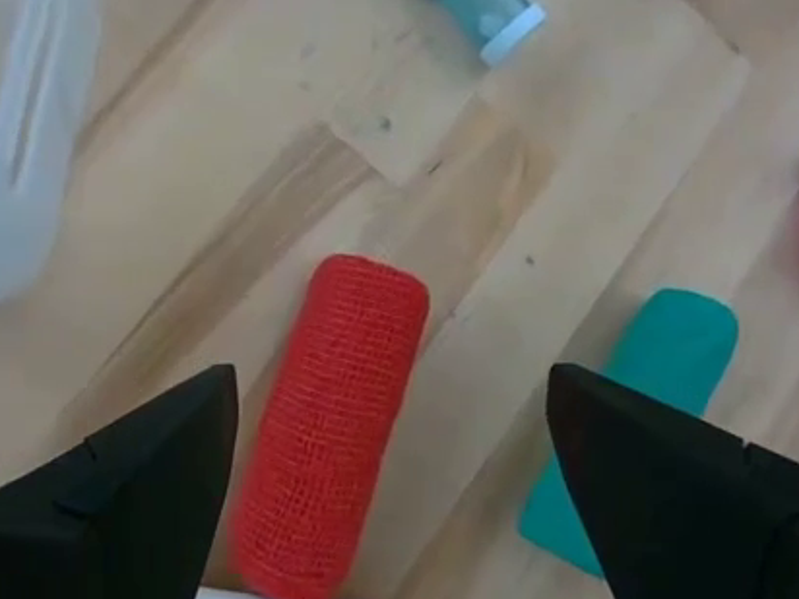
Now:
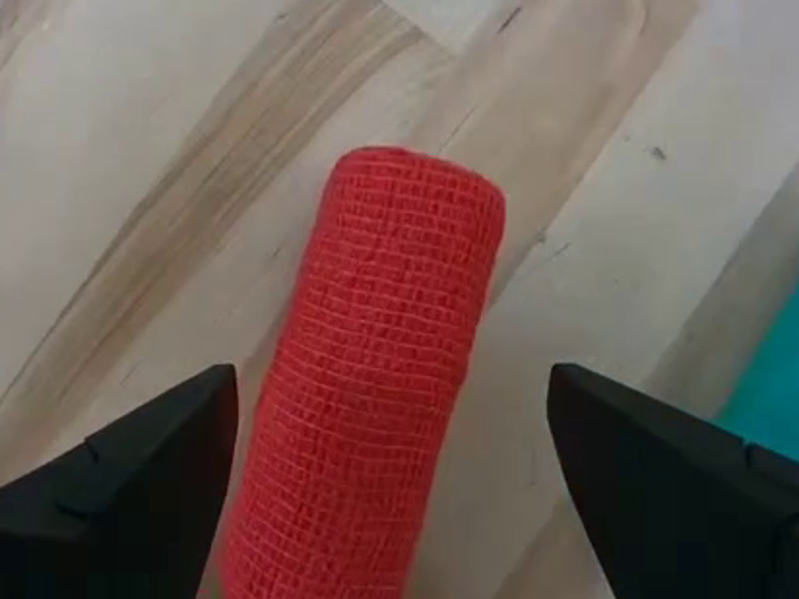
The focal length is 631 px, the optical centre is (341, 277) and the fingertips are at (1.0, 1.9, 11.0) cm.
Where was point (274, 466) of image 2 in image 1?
[273, 461]
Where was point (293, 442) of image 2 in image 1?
[287, 445]
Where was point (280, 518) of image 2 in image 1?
[278, 496]
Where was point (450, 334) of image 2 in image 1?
[393, 378]
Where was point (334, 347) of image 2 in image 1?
[318, 385]
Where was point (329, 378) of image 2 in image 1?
[313, 404]
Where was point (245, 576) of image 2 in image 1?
[252, 537]
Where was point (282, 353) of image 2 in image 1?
[281, 388]
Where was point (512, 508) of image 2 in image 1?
[431, 498]
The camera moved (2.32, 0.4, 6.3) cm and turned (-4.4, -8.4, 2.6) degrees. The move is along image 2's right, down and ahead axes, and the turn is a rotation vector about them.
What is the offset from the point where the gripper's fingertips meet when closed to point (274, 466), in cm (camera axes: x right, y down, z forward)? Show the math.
Same point in image 1: (273, 461)
Lens distortion: small
Without the rotation = (273, 461) rotated by (4.4, 8.4, -2.6) degrees = (373, 410)
Shift in x = 373 - 274 = 99 px
Pixels from centre = 373 - 341 = 32 px
Depth = (focal length * move right - pixels from centre * move ahead) / shift = (631 * 2.32 - 32 * 6.3) / 99 = (1463.92 - 201.6) / 99 = 1262.32 / 99 = 12.8 cm
Right of the camera = (x - centre x) * depth / focal length = (274 - 341) * 12.8 / 631 = -1.4 cm
Down from the camera = (y - centre y) * depth / focal length = (466 - 277) * 12.8 / 631 = 3.8 cm
Offset = (right, down, depth) - fingertips = (-1.4, 3.8, 12.8) - (1.0, 1.9, 11.0) = (-2.4, 1.9, 1.8) cm
Would closing now pinch that exact spot? no
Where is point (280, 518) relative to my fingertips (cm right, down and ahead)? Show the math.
Same point in image 1: (278, 496)
Lens distortion: small
Without the rotation = (278, 496) rotated by (4.4, 8.4, -2.6) degrees = (380, 443)
Shift in x = 380 - 280 = 100 px
Pixels from centre = 380 - 341 = 39 px
Depth = (focal length * move right - pixels from centre * move ahead) / shift = (631 * 2.32 - 39 * 6.3) / 100 = (1463.92 - 245.7) / 100 = 1218.22 / 100 = 12.2 cm
Right of the camera = (x - centre x) * depth / focal length = (280 - 341) * 12.2 / 631 = -1.2 cm
Down from the camera = (y - centre y) * depth / focal length = (518 - 277) * 12.2 / 631 = 4.7 cm
Offset = (right, down, depth) - fingertips = (-1.2, 4.7, 12.2) - (1.0, 1.9, 11.0) = (-2.2, 2.8, 1.2) cm
Would closing now pinch that exact spot? no
